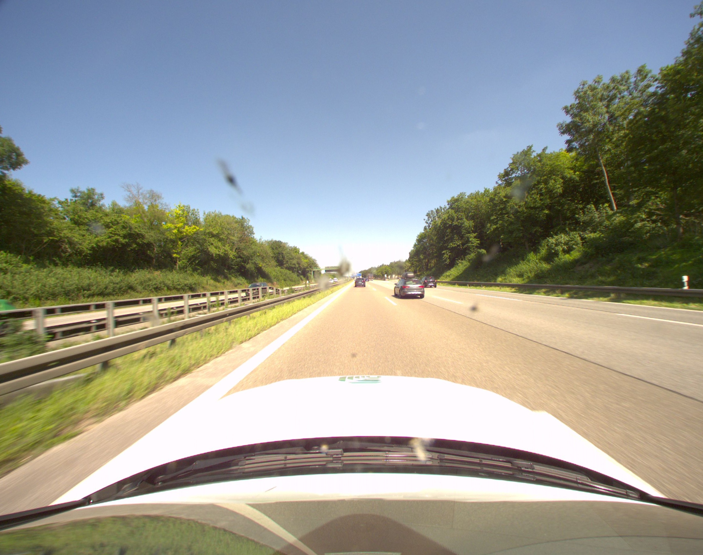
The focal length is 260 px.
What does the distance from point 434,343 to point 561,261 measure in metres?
26.1

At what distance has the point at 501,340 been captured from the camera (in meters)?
5.99

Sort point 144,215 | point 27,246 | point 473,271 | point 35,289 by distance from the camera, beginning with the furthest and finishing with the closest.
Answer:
point 473,271 > point 144,215 > point 27,246 > point 35,289

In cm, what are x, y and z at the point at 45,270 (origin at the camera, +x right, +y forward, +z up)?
(-2951, 2496, 56)

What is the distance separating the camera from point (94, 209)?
34999mm

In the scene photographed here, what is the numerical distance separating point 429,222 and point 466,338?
69.2 m

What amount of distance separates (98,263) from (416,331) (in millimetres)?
41222

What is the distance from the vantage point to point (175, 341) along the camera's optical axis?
505 cm

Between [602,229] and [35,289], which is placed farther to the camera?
[602,229]

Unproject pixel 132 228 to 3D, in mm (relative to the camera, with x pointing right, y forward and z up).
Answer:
(-28219, 33114, 5964)

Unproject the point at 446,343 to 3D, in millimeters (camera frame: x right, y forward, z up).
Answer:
(2004, 5856, -1489)

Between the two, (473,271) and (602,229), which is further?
(473,271)

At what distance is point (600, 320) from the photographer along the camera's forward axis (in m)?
8.21

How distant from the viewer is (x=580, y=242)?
83.6 ft

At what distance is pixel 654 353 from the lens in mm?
4845

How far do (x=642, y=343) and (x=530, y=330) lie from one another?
204 centimetres

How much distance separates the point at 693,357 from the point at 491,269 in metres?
35.2

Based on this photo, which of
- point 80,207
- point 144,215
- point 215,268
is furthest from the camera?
point 215,268

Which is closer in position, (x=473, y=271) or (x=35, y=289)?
(x=35, y=289)

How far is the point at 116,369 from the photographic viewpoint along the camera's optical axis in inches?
145

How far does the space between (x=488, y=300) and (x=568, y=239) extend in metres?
17.8

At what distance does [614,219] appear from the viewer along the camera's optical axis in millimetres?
24953

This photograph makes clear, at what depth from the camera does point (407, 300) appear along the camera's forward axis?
658 inches
